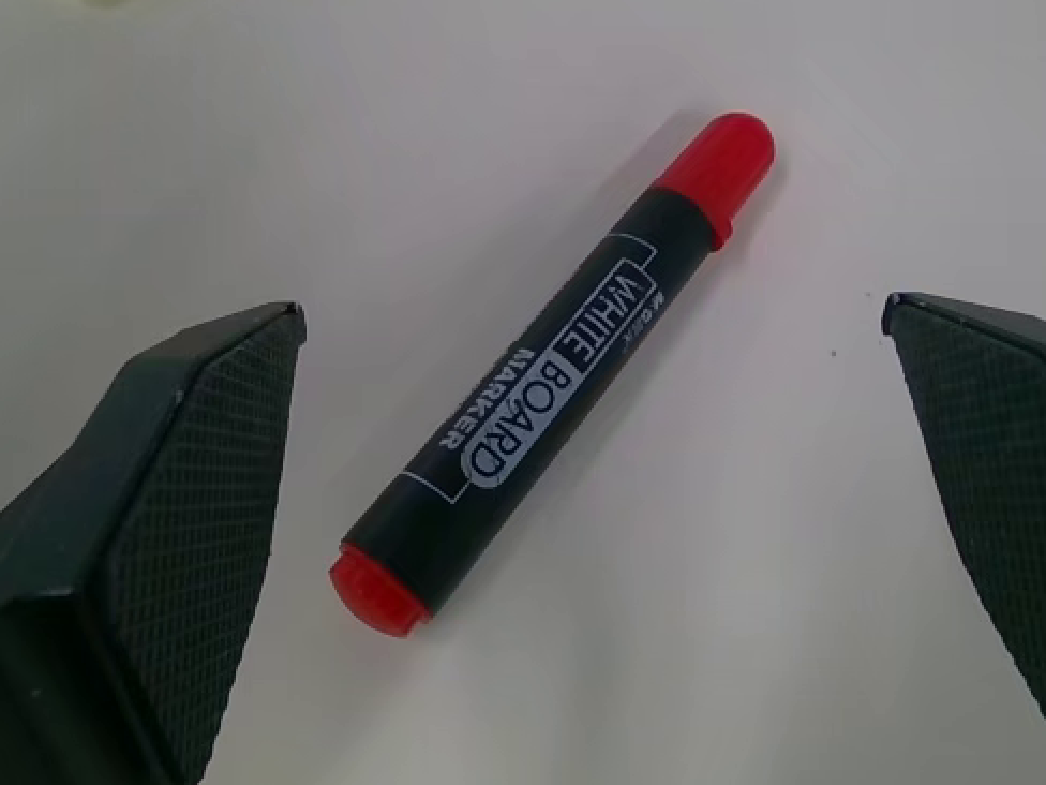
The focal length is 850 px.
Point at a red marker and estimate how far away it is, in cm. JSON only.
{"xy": [429, 526], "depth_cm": 13.9}
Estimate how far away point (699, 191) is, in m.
0.176
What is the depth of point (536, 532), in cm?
15.1
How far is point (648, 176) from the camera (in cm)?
19.2
